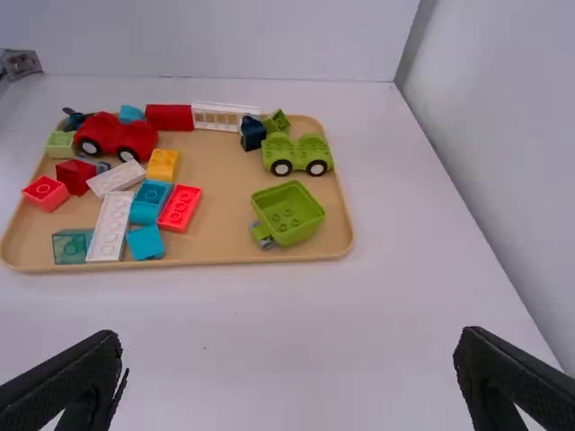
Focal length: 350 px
* **the green car at column 308, row 154 horizontal side vs hand:** Right
* **the green car at column 308, row 154 forward offset from fingertips along the gripper's axis:** 39.7 cm
